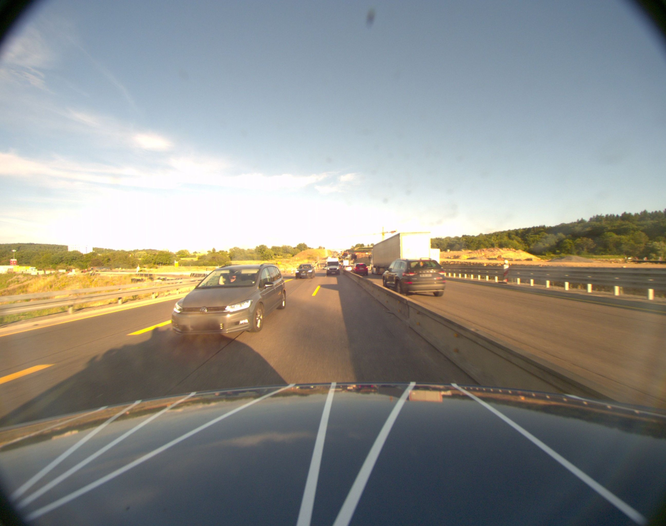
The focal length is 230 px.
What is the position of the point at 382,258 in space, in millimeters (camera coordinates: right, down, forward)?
(5544, -784, 26872)

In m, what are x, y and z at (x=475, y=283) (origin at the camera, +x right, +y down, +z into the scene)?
(9.72, 1.22, 16.12)

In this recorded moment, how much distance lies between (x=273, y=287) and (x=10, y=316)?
777 cm

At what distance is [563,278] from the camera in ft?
36.7

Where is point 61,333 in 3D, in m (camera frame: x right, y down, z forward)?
(-7.84, 1.94, 6.72)

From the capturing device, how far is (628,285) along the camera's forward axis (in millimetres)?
8718

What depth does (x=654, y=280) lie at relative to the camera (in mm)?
7934

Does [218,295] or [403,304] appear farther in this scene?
[403,304]

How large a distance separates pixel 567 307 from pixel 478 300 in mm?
2519

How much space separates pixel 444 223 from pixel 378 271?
1369 centimetres

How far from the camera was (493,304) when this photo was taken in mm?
8544

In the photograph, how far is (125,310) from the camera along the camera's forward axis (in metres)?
10.1

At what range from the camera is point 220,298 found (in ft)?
17.3

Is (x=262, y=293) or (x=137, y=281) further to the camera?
(x=137, y=281)

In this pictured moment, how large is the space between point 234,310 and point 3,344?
20.6ft

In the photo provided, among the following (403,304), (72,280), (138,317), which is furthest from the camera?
(72,280)

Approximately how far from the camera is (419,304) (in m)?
7.51

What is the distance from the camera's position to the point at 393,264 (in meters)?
22.0

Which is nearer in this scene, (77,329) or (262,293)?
(262,293)

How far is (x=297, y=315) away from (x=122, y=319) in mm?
6273

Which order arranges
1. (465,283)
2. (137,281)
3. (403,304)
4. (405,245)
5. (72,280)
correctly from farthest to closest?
(72,280)
(137,281)
(405,245)
(465,283)
(403,304)

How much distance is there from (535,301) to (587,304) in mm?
1393

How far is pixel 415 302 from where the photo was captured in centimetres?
784
